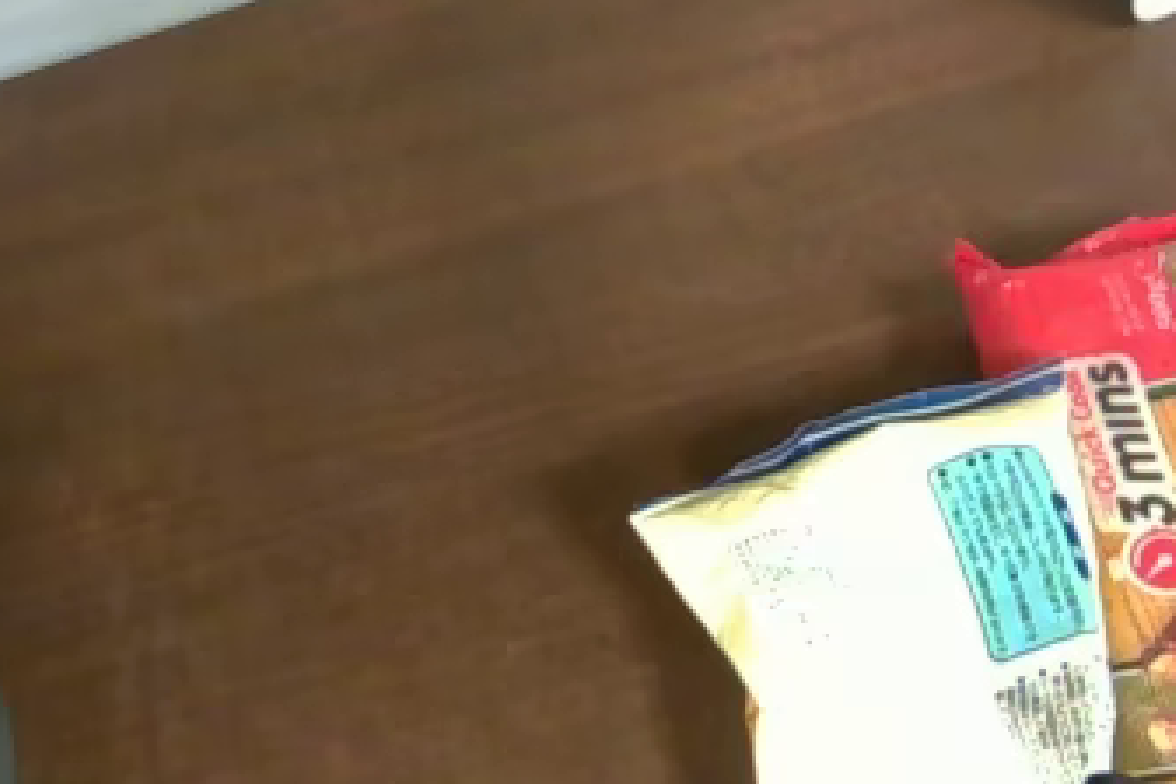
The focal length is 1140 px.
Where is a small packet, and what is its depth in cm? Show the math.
Location: (876, 561)
Edge pixels: (758, 778), (1112, 710)
Size in pixels = √((1112 - 758)² + (778 - 710)²) = 360 px
Physical size ≈ 9.6 cm
Distance = focal length · physical size / size in pixels = 1140 · 9.6 / 360 = 30.4 cm
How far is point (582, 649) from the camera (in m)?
0.372
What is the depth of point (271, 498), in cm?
41.1
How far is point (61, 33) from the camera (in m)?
0.505
